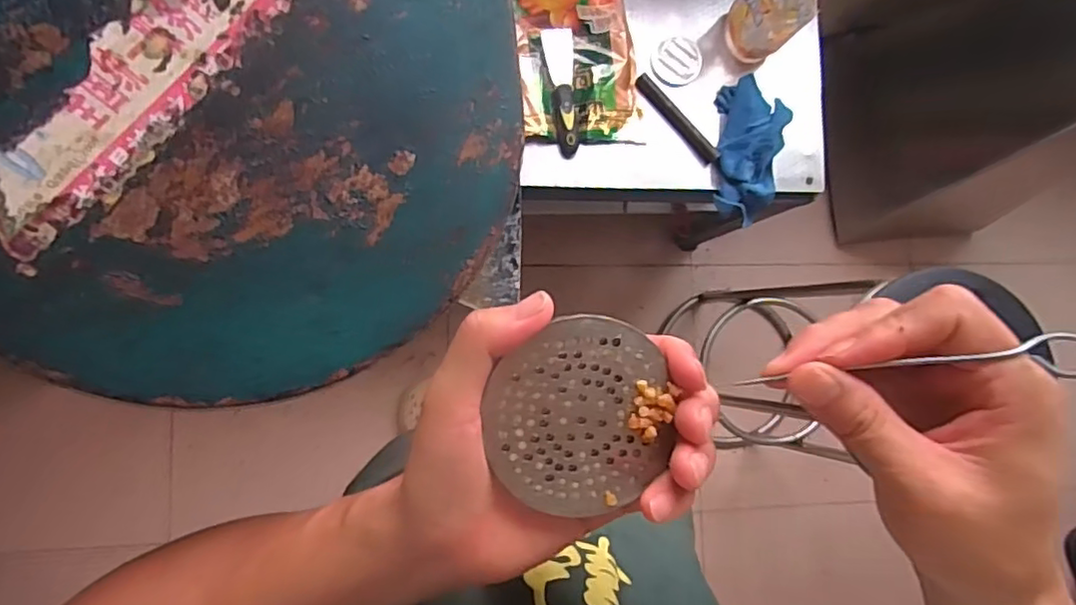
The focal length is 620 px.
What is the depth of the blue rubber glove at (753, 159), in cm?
103.8
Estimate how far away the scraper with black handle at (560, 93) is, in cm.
100.6
